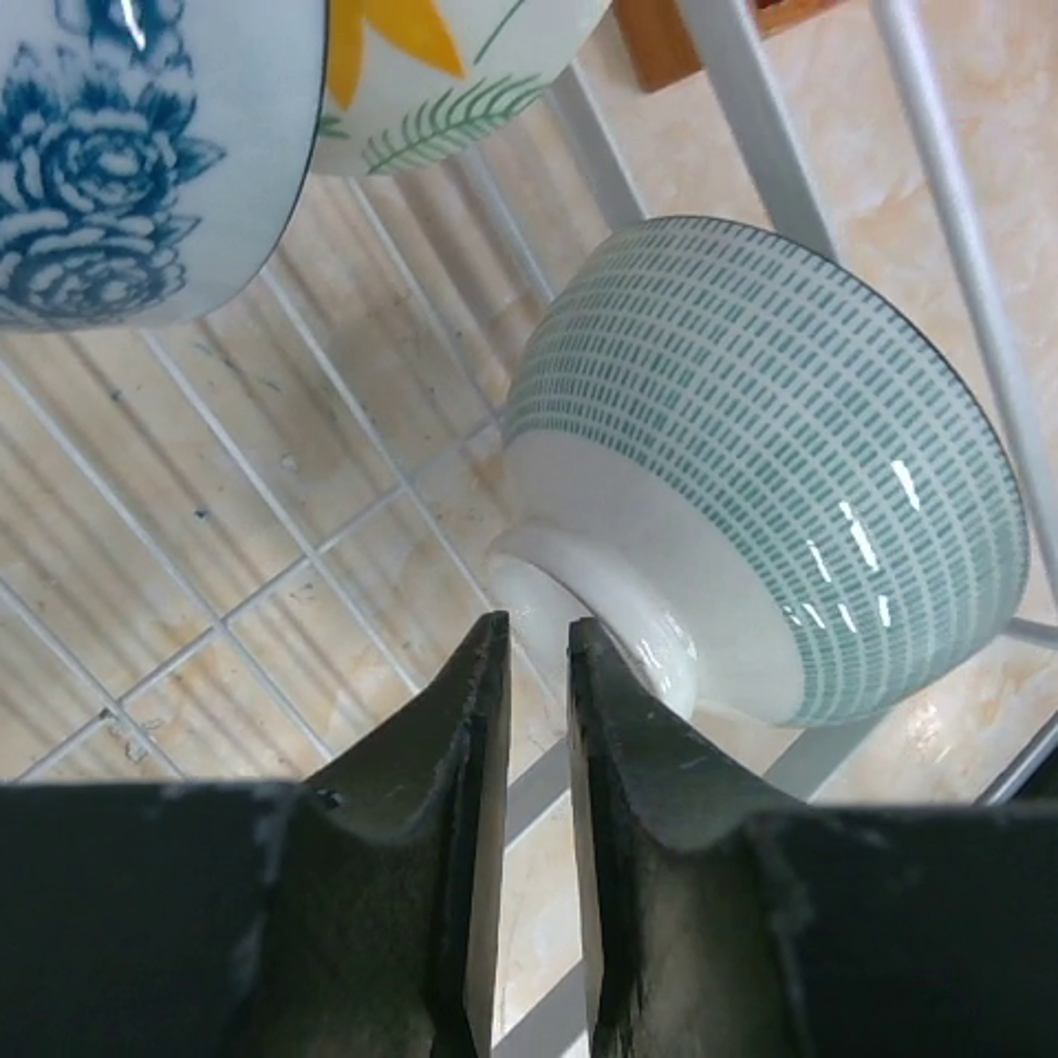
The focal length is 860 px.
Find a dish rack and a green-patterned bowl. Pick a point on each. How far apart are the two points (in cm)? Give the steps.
Dish rack: at (728, 34), depth ≈ 14.9 cm
Green-patterned bowl: at (757, 474), depth ≈ 12.8 cm
Offset across the image ≈ 7.8 cm
Depth offset = 14.9 - 12.8 = 2.1 cm
Total distance = √(offset across the image² + depth offset²) = √(7.8² + 2.1²) = 8.1 cm
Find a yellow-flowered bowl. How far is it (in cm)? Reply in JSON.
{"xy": [428, 76], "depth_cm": 13.3}
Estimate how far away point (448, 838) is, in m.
0.067
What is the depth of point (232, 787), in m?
0.035
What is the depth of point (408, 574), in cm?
25.3
